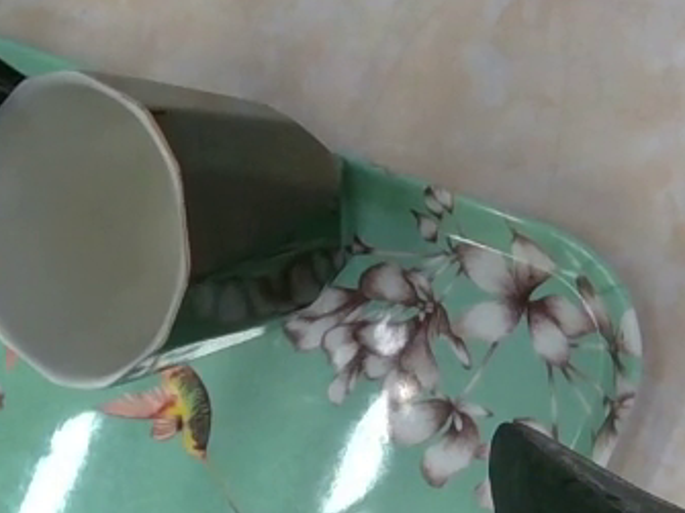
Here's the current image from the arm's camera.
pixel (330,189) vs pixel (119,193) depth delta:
0.046 m.
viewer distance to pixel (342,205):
0.324 m.
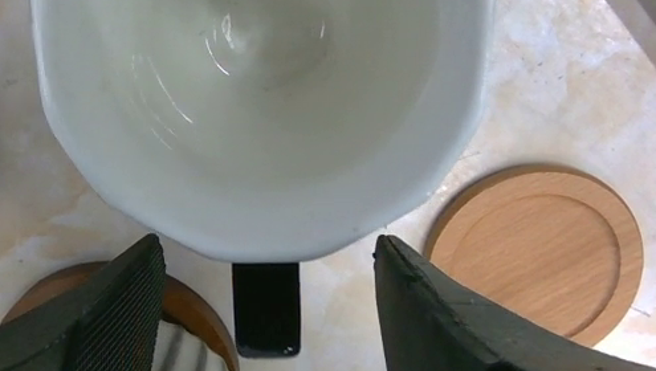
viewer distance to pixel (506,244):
0.241 m.
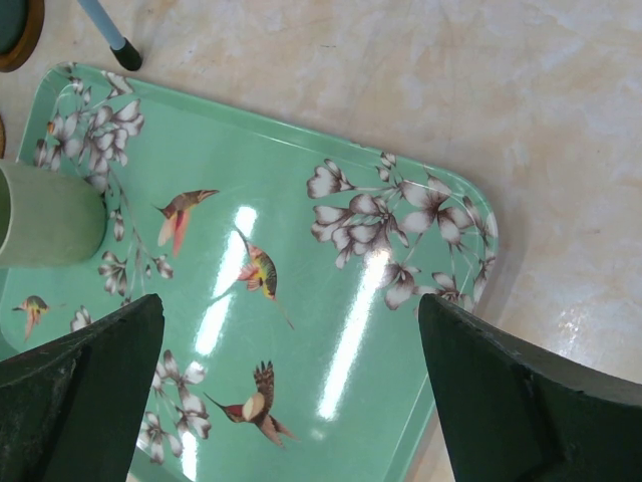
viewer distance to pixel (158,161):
0.369 m.
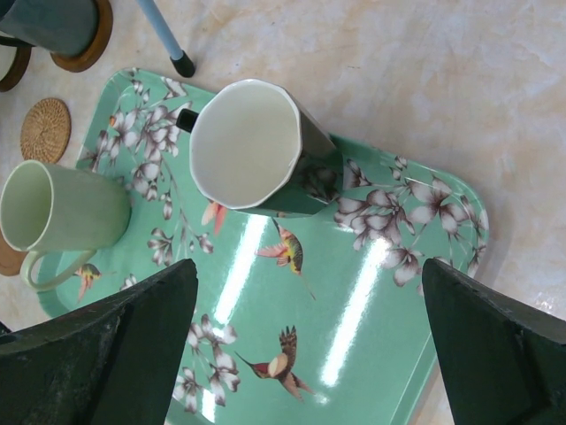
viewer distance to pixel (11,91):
0.597 m.
